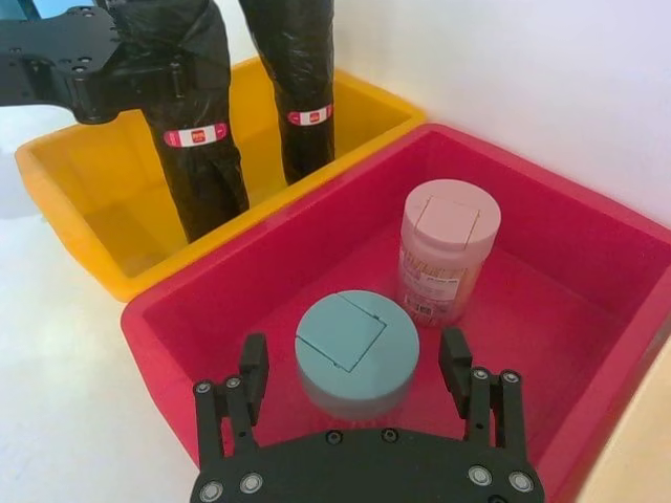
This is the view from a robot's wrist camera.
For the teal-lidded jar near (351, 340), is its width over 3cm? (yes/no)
yes
